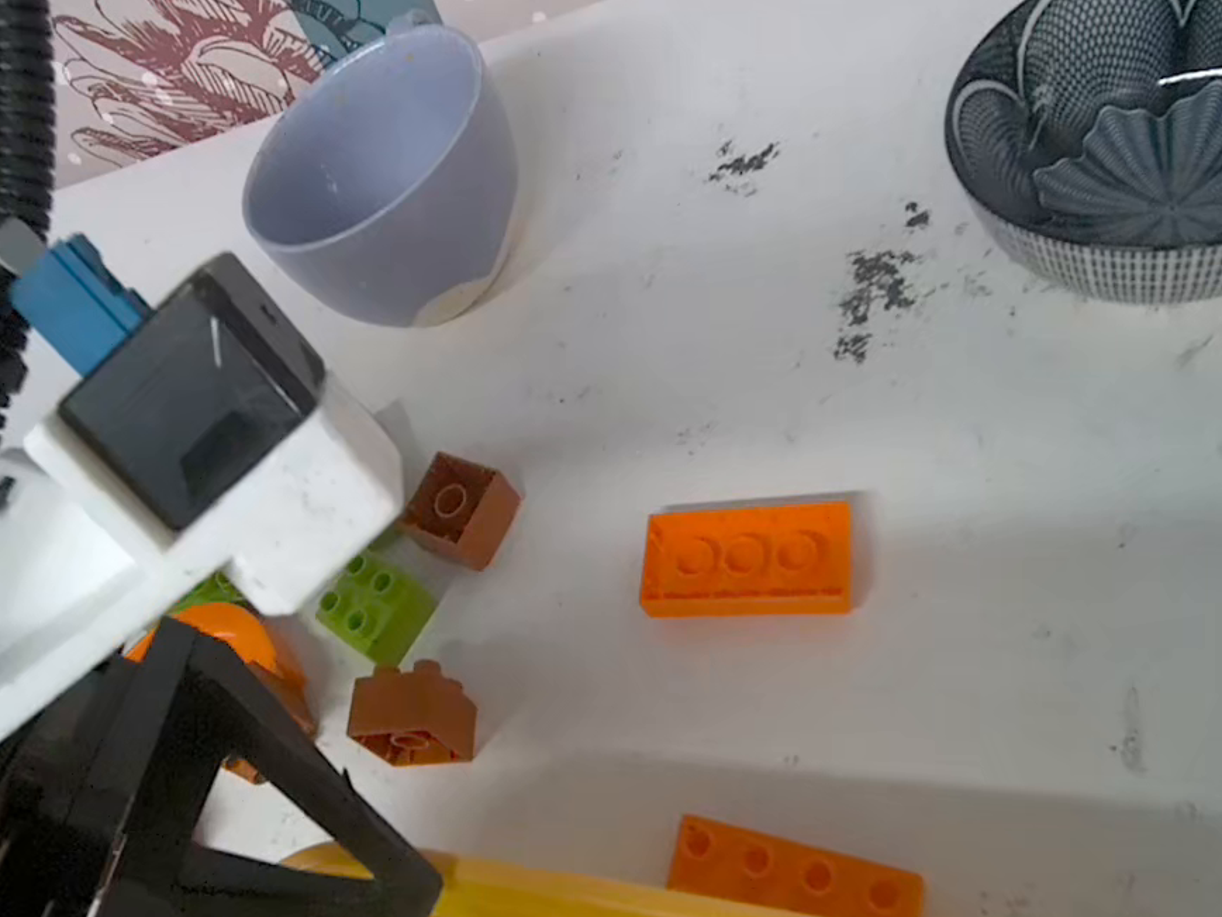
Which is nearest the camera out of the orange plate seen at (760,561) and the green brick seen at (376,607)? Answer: the orange plate
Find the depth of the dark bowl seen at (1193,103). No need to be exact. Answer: about 29 centimeters
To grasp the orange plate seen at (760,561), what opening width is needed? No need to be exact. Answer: about 3 centimeters
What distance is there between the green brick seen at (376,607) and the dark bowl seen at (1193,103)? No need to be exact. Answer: about 30 centimeters
